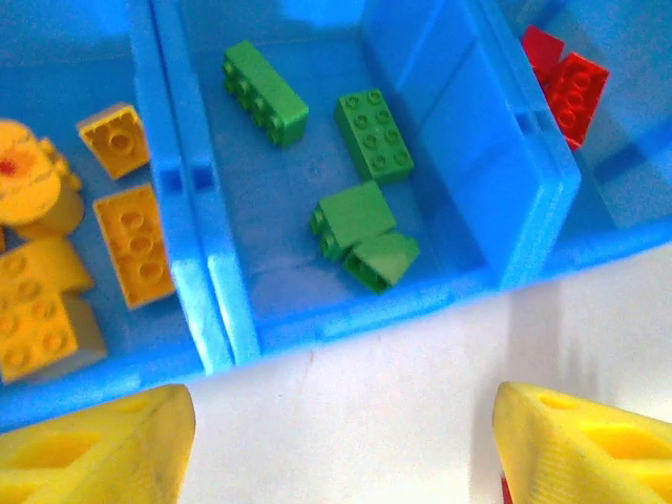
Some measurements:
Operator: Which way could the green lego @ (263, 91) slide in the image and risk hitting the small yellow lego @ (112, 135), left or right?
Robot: left
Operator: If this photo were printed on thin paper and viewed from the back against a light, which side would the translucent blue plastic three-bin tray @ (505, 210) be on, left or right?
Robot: left
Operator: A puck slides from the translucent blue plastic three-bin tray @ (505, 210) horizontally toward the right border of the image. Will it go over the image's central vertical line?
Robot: no
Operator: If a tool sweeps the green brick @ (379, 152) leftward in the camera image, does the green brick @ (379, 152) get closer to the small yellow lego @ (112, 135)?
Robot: yes
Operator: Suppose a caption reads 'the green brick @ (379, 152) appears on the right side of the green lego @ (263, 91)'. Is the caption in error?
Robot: no
